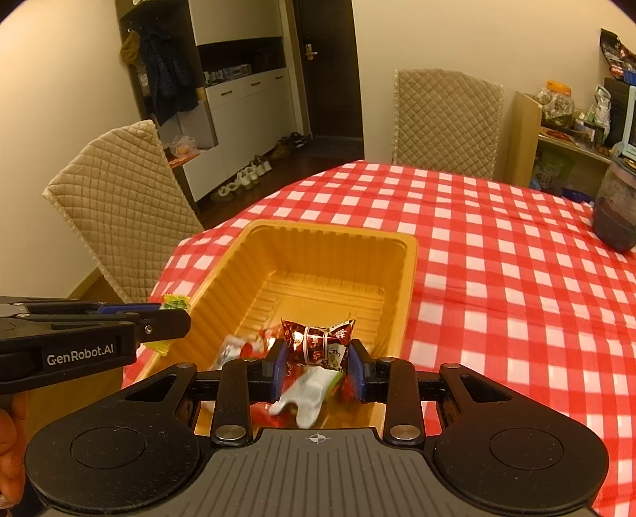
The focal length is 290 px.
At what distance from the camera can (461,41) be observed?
86.4cm

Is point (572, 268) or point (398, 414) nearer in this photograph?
point (398, 414)

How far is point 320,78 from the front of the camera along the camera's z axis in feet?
8.842

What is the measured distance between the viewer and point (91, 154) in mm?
615

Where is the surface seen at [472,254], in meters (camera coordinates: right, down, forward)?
(0.225, -0.029, 0.391)

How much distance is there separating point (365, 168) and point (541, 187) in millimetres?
1014

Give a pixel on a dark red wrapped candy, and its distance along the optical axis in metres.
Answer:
(318, 344), 0.141 metres

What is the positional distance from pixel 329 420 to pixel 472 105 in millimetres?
1165

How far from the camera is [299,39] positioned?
2.416 metres

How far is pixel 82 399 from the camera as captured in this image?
104.4 cm

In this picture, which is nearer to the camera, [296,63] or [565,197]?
[565,197]

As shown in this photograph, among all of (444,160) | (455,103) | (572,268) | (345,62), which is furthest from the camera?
(345,62)

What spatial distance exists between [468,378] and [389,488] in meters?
0.051

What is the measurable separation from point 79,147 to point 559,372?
233.1cm

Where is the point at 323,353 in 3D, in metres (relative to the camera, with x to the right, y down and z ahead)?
(0.003, 0.038, 0.140)

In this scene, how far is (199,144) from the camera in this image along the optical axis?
2066 millimetres

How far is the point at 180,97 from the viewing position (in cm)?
171.7

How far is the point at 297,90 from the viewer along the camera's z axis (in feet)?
9.004

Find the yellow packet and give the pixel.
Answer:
(175, 302)
